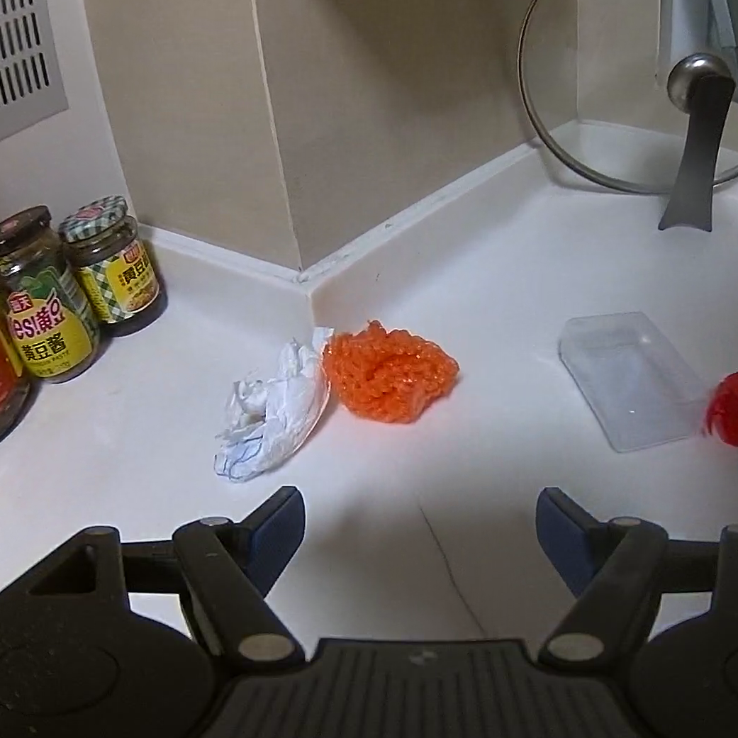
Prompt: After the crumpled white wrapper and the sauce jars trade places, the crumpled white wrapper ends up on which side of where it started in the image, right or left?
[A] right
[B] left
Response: [B] left

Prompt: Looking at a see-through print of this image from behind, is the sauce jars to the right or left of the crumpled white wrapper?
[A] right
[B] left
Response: [A] right

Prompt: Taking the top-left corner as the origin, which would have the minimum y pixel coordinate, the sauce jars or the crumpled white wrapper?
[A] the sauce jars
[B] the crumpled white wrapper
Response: [A] the sauce jars

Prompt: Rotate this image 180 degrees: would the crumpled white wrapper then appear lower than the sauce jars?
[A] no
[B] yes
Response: [A] no

